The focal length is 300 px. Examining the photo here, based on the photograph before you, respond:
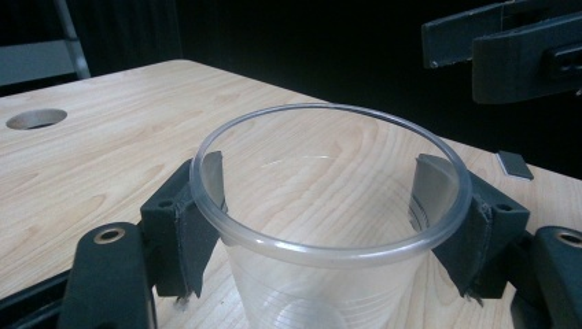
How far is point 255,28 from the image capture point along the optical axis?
1068 millimetres

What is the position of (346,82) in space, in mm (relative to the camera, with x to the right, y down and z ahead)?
(152, -218, 797)

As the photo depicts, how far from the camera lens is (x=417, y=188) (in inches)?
3.83

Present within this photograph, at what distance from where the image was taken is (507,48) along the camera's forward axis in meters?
0.095

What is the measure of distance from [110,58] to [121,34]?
0.556 ft

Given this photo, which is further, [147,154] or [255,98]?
[255,98]

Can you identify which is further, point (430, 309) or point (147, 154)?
point (147, 154)

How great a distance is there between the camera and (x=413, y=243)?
0.187 feet

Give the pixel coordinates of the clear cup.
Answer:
(330, 226)

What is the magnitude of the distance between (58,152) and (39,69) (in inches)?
58.83

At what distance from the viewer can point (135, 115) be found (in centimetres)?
32.2

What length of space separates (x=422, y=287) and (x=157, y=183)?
0.196m

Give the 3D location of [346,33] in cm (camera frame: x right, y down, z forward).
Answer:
(14.6, -33.7, 76.2)

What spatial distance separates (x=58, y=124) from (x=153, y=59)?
7.077 feet

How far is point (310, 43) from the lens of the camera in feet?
2.856

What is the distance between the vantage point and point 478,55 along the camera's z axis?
0.335ft

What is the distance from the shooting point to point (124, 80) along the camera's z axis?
40.8 cm

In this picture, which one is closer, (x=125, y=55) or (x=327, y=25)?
(x=327, y=25)
